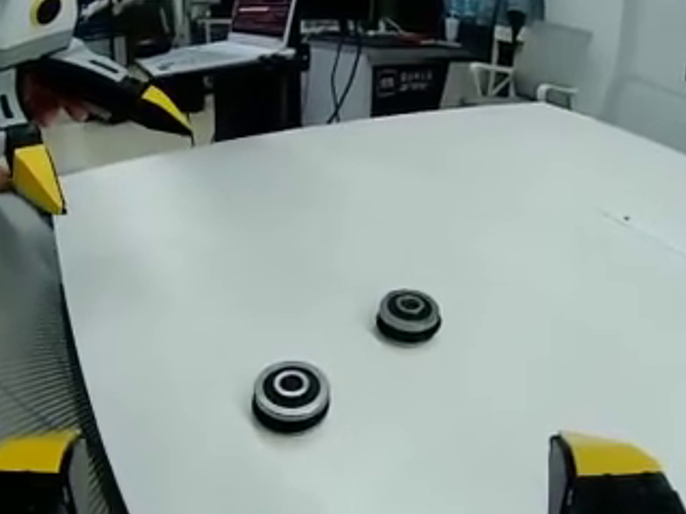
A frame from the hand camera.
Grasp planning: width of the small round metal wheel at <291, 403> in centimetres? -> 3.9 cm
